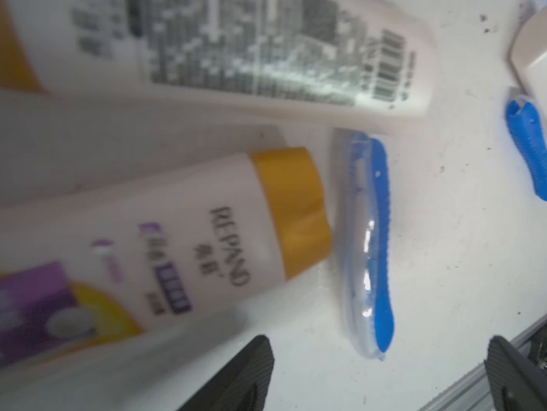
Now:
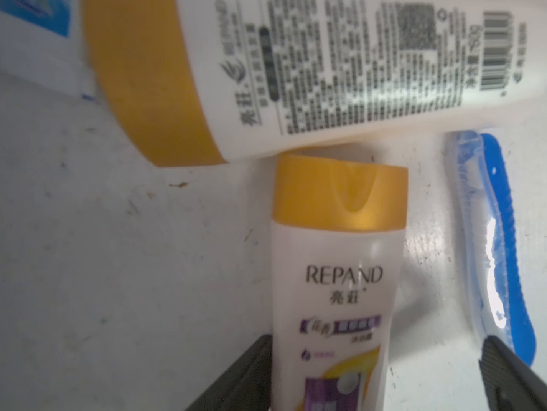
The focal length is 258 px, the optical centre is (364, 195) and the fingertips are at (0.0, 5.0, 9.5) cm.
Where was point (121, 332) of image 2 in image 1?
out of view
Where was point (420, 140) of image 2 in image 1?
[315, 130]
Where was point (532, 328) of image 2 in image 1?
[392, 316]
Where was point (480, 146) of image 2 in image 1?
[368, 149]
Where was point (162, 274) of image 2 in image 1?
out of view
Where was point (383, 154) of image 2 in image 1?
[277, 136]
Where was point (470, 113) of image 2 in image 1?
[361, 116]
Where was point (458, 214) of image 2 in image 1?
[343, 209]
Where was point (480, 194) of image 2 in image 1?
[364, 192]
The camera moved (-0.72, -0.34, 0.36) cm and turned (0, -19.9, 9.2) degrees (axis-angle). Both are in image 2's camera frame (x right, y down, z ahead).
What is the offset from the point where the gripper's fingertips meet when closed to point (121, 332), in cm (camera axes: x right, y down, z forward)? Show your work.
Match in image 1: out of view, so can't triangulate
Depth by eye: about 8.2 cm
Right of the camera: about -7.8 cm
Down from the camera: about 4.1 cm
Offset = (right, down, depth) - fingertips = (-7.8, 4.1, 8.2) - (0.0, 5.0, 9.5) = (-7.8, -0.9, -1.3) cm
Would the fingertips close on that exact spot? no
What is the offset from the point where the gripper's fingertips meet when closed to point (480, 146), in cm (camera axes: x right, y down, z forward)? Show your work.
Match in image 1: (368, 149)
Lens distortion: small, but non-square pixels can throw off triangulation
Depth by eye: about 9.5 cm
Right of the camera = (x - centre x) * depth / focal length = (480 - 364) * 9.5 / 258 = 4.3 cm
Down from the camera = (y - centre y) * depth / focal length = (146 - 195) * 9.5 / 258 = -1.8 cm
Offset = (right, down, depth) - fingertips = (4.3, -1.8, 9.5) - (0.0, 5.0, 9.5) = (4.3, -6.8, 0.0) cm
Would the fingertips close on that exact spot? no
